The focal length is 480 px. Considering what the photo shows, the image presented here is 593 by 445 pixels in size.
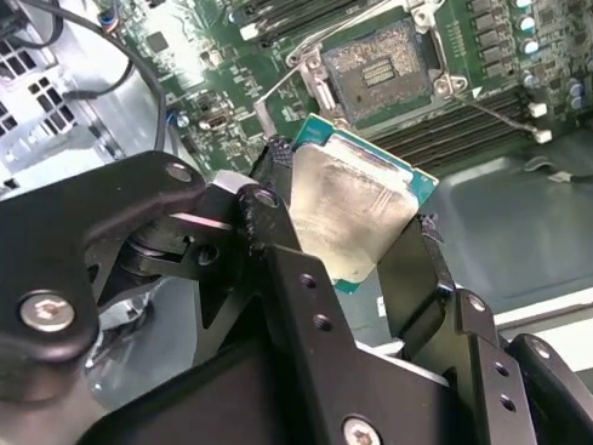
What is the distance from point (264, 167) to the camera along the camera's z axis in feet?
0.45

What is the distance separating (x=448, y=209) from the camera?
323mm

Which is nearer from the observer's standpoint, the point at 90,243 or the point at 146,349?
the point at 90,243

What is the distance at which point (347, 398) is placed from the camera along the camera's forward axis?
66mm

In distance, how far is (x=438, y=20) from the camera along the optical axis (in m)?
0.29

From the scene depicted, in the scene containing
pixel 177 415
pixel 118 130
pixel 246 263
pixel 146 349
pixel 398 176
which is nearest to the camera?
pixel 177 415

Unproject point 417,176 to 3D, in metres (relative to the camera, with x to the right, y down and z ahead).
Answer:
(0.036, -0.014, 0.143)

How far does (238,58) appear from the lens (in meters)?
0.31

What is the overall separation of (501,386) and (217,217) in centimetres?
6.7

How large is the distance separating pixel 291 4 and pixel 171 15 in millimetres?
74

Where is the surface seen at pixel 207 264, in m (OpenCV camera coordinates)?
(-0.020, 0.009, 0.108)

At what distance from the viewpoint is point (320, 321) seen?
0.264ft

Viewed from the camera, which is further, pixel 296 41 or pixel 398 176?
pixel 296 41

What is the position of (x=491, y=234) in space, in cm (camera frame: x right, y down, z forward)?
(11.8, 0.7, 28.5)

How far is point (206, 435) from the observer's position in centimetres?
6.0

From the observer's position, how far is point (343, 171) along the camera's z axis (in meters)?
0.14

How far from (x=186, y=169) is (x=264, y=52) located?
0.720 feet

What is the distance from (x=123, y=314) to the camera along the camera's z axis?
332mm

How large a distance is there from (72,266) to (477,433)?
67 millimetres

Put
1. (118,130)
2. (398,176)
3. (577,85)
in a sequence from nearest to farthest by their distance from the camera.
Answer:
(398,176) < (577,85) < (118,130)

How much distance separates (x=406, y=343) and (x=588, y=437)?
0.05 meters

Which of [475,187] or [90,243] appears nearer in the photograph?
[90,243]

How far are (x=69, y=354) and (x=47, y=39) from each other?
327 millimetres
